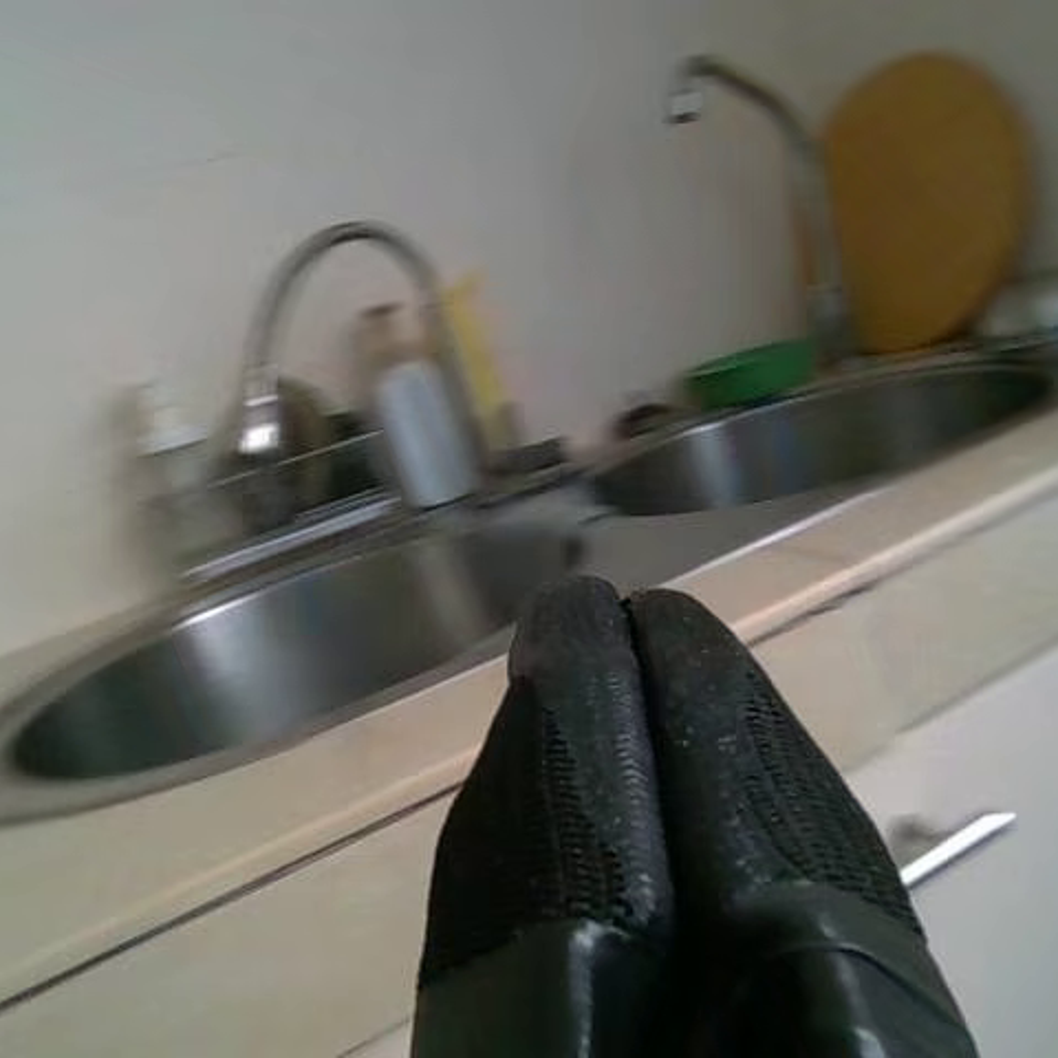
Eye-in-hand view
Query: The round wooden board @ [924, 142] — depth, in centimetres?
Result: Somewhere near 87.4 centimetres.
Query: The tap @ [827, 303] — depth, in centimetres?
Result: Somewhere near 94.2 centimetres.
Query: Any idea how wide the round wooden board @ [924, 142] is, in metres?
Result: I'd put it at 0.188 metres.
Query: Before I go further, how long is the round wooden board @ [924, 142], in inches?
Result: 10.7 inches.
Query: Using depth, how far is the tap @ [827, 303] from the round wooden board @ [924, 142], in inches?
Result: It's about 6.9 inches.
